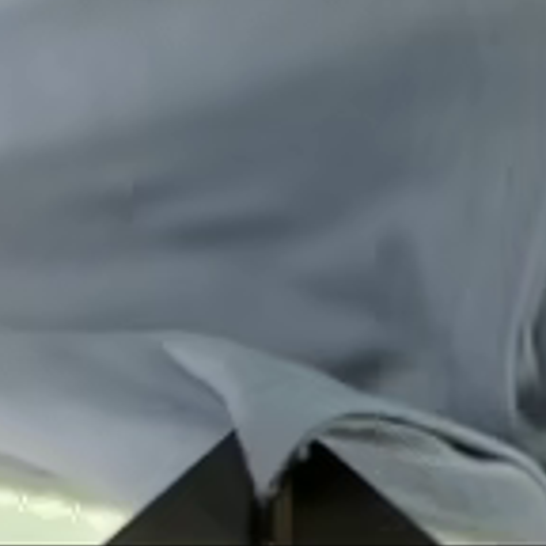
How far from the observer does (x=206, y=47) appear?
25.4cm

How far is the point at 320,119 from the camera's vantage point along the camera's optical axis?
0.802 feet

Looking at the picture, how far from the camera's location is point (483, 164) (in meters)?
0.227

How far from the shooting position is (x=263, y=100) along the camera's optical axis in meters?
0.250

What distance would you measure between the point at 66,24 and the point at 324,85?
9.3cm

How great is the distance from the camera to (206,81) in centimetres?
25.6

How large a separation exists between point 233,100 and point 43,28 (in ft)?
0.247

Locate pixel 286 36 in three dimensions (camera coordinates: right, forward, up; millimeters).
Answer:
(4, 242, 66)

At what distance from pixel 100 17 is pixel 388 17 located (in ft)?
0.317

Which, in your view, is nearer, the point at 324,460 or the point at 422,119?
the point at 324,460

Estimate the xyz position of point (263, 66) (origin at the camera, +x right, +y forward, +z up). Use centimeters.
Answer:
(-0.3, 24.7, 5.9)

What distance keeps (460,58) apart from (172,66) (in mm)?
87

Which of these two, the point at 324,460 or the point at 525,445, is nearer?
the point at 324,460

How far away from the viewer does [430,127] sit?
9.12 inches

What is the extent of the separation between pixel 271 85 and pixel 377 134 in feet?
0.112

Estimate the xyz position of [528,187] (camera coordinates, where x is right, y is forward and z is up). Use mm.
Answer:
(65, 221, 22)

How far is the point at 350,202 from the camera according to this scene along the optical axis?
0.247 m

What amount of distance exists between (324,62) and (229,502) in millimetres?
135

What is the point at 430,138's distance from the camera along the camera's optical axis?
233 millimetres

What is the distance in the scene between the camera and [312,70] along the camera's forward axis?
9.50 inches
